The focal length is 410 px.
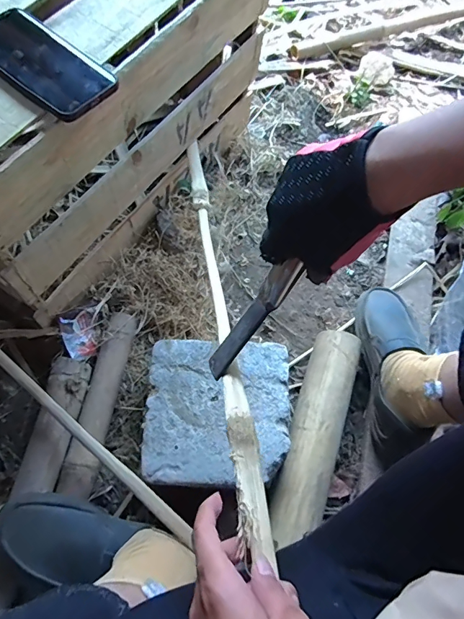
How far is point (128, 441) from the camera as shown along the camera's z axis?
0.629 metres

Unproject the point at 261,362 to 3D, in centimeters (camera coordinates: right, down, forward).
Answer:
(4.1, 7.4, 58.1)

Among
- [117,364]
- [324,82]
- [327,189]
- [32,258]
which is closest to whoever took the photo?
[327,189]

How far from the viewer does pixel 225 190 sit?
796 millimetres

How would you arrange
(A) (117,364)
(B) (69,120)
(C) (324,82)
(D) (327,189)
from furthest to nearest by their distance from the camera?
(C) (324,82) → (A) (117,364) → (B) (69,120) → (D) (327,189)

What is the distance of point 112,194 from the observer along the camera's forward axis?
0.573 metres

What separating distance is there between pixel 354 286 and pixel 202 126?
1.297 ft

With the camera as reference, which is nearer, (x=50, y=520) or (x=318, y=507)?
(x=50, y=520)

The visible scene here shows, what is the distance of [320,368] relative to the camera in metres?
0.627

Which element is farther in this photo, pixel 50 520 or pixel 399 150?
pixel 50 520

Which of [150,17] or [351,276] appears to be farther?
[351,276]

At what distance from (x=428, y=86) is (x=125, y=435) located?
106.6 cm

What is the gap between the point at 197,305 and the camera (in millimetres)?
673

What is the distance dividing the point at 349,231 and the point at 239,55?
0.518 m

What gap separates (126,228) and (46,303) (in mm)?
181

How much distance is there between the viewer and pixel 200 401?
55.6cm

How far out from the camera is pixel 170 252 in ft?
2.337

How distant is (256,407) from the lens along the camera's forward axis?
21.84 inches

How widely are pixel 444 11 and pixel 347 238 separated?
1219mm

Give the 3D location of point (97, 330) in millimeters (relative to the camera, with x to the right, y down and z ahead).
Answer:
(-219, 34, 661)

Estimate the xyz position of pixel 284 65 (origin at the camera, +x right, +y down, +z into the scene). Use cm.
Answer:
(12.5, -57.9, 98.2)

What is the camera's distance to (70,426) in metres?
0.524

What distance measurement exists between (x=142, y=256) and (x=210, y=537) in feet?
1.683
